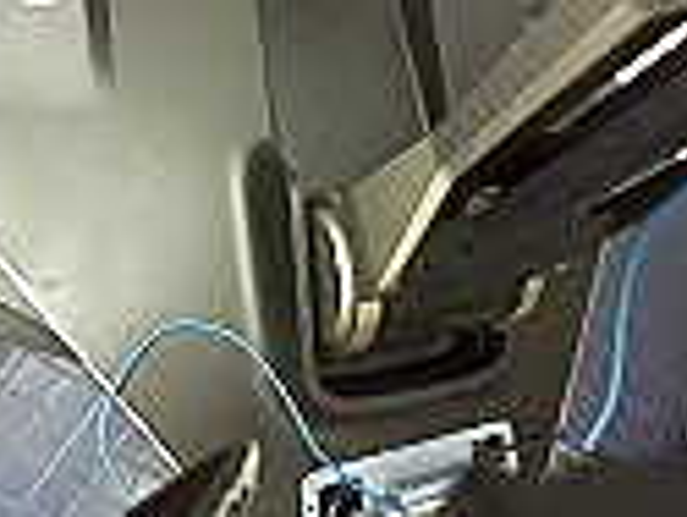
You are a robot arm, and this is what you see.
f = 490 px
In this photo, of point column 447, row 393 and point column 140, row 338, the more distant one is point column 447, row 393.
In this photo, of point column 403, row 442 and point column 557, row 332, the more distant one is point column 557, row 332.
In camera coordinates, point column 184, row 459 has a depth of 0.349 meters.
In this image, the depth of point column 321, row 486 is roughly 0.385 meters.
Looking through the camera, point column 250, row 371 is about 0.375 meters away.
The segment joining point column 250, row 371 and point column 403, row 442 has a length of 0.153 meters.
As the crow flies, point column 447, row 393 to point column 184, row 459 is 0.221 meters.
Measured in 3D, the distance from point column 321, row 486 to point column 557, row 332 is 0.292 meters.
